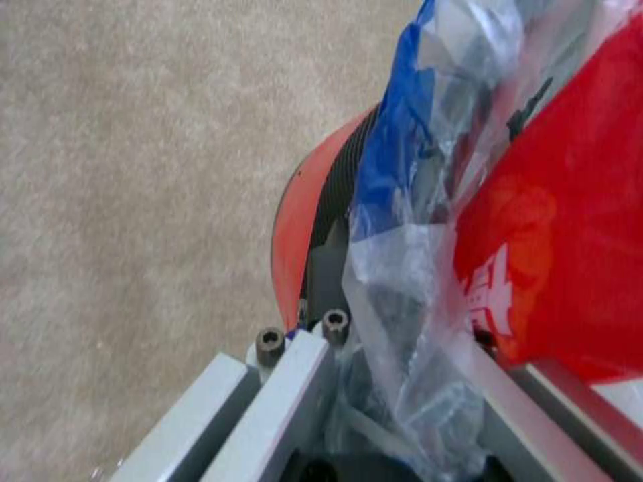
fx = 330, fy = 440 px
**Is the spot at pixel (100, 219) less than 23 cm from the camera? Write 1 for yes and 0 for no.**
0

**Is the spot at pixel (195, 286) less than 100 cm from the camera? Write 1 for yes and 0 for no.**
1

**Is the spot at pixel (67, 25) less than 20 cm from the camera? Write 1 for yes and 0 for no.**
0

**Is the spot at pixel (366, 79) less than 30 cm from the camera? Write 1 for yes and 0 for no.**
0

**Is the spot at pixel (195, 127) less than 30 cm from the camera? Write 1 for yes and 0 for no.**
0

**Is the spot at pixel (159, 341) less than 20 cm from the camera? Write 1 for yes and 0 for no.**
0

